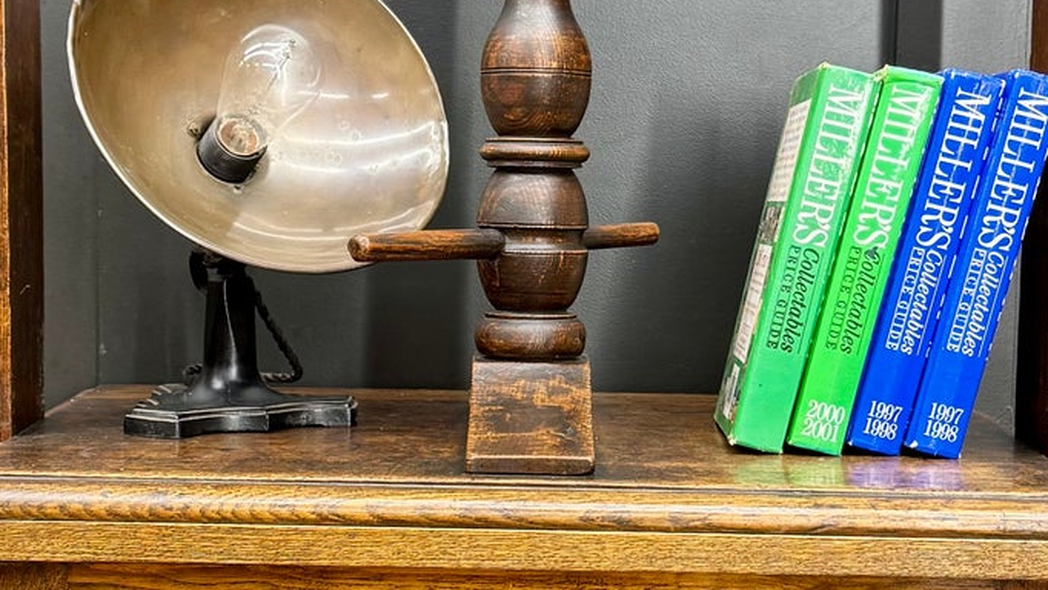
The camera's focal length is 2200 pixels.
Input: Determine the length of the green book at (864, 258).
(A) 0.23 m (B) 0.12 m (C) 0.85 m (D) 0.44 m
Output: A
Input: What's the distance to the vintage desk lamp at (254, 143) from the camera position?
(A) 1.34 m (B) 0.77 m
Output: A
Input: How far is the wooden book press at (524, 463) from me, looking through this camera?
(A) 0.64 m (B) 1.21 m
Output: B
